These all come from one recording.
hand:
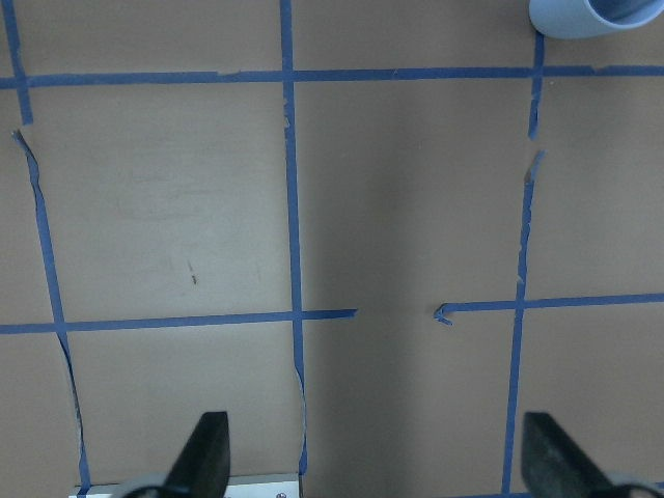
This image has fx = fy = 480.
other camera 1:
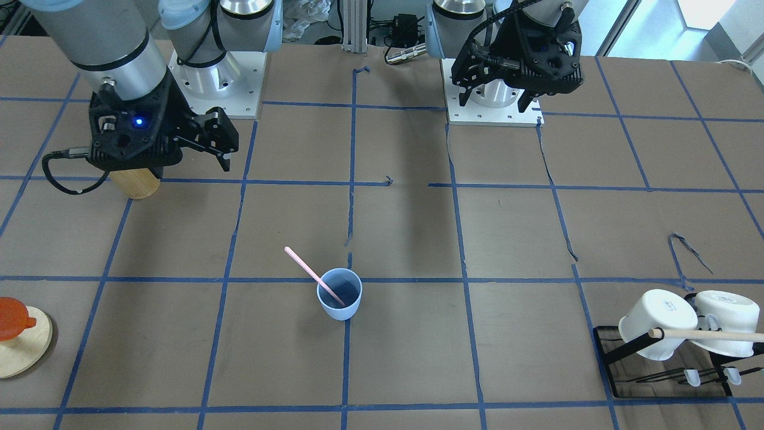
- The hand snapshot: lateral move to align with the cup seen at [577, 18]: Right: 18 cm.
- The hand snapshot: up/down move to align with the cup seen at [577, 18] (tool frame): Up: 21 cm.
